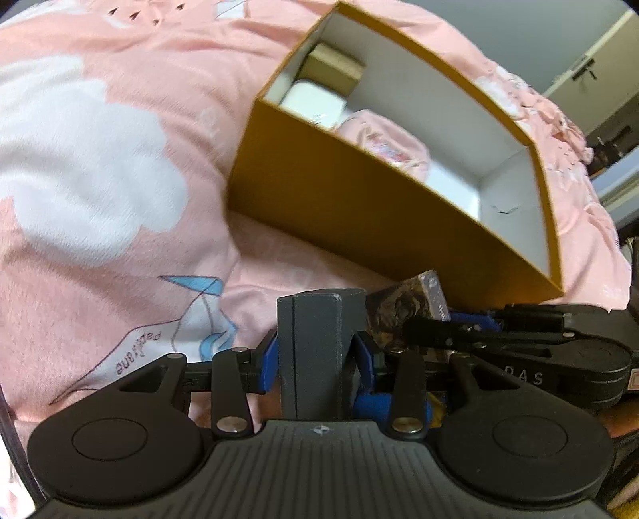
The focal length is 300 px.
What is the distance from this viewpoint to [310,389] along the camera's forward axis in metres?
0.132

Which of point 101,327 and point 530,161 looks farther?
point 530,161

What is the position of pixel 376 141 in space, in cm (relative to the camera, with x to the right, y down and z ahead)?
(5.0, -11.3, 24.7)

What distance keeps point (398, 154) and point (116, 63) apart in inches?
9.41

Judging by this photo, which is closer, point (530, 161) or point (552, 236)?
point (552, 236)

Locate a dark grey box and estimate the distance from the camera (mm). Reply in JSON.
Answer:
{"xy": [314, 343], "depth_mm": 133}

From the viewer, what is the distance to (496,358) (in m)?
0.122

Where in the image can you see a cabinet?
(599, 72)

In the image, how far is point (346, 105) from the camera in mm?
322

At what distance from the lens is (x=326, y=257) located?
24.6 cm

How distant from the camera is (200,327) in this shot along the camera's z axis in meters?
0.160

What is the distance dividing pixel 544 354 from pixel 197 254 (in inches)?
7.23

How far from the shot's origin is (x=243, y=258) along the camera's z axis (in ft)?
0.727

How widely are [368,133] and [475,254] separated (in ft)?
0.455

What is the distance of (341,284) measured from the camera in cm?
24.1

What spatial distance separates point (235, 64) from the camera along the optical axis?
0.682 feet

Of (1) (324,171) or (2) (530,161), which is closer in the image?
(1) (324,171)

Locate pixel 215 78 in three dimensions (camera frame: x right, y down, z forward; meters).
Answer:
(-0.076, -0.137, 0.176)

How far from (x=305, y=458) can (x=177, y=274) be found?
117 mm
